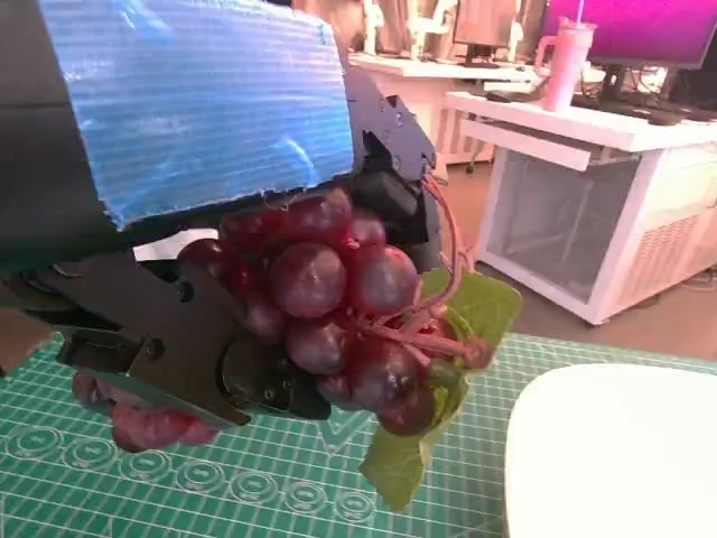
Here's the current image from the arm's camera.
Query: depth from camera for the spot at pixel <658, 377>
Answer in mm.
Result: approximately 245 millimeters
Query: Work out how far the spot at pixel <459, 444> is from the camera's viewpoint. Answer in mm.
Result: approximately 270 millimeters
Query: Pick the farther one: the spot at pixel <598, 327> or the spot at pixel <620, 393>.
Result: the spot at pixel <598, 327>
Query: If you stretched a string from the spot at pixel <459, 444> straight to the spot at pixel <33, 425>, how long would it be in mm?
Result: approximately 254 millimeters
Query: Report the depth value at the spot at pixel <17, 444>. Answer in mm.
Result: approximately 243 millimeters
